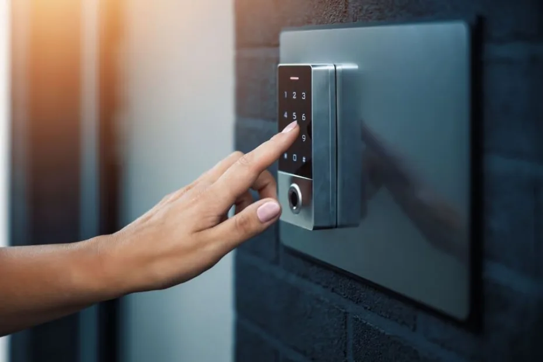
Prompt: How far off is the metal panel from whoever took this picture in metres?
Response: 0.838

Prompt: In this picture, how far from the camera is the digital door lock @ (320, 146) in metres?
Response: 0.888

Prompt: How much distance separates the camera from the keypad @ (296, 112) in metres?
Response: 0.917

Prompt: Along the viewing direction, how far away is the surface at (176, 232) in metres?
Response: 0.859

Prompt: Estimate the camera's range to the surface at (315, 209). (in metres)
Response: 0.892

